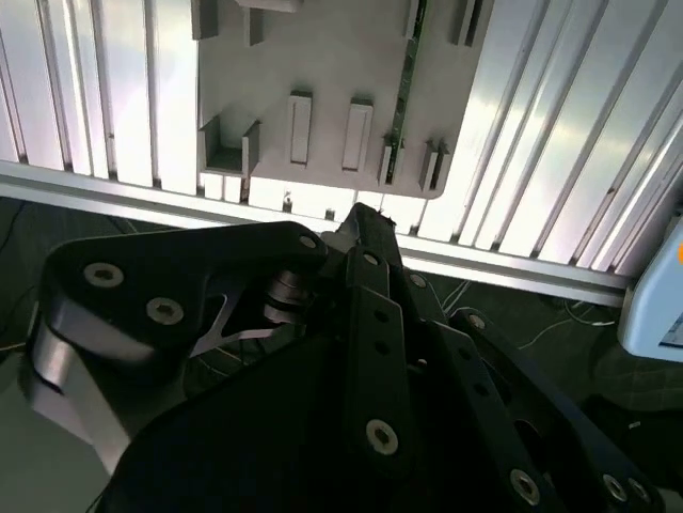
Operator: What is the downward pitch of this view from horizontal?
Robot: 58°.
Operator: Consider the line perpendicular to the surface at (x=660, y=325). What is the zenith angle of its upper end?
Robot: 4°.
